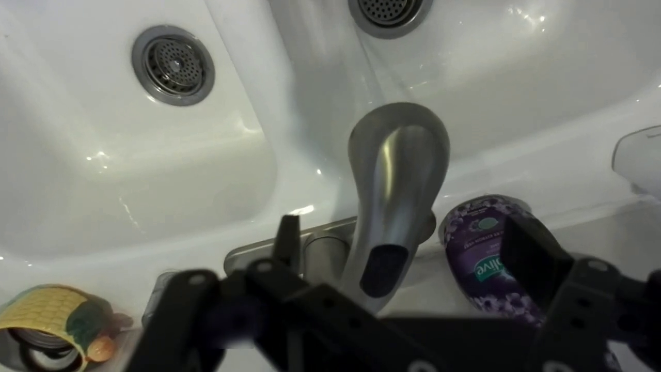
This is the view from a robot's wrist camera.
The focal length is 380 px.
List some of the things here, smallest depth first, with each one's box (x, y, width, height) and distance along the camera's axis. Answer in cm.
white plastic object: [612, 126, 49, 74], 37.9 cm
purple soap bottle: [439, 195, 105, 131], 39.4 cm
yellow ceramic holder: [0, 285, 130, 87], 46.6 cm
metal sink drain: [132, 26, 83, 80], 54.3 cm
white double sink: [0, 0, 661, 317], 59.1 cm

